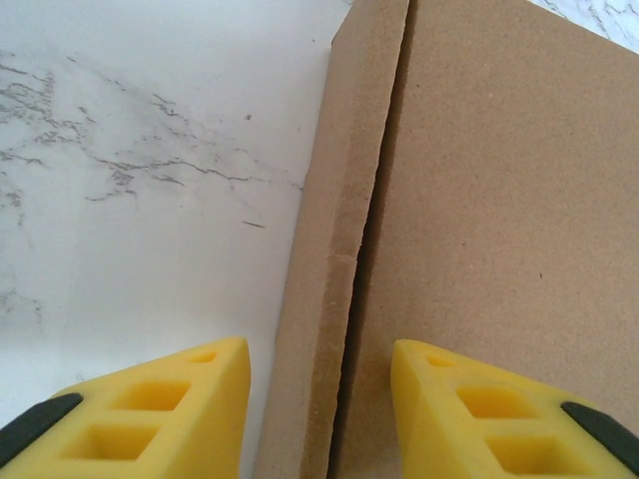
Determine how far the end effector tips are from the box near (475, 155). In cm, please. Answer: 6.7
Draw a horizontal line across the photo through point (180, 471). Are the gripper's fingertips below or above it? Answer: above
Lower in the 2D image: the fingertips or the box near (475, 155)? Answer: the fingertips
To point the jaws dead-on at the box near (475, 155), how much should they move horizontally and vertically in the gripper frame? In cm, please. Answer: right 4.0, up 4.1
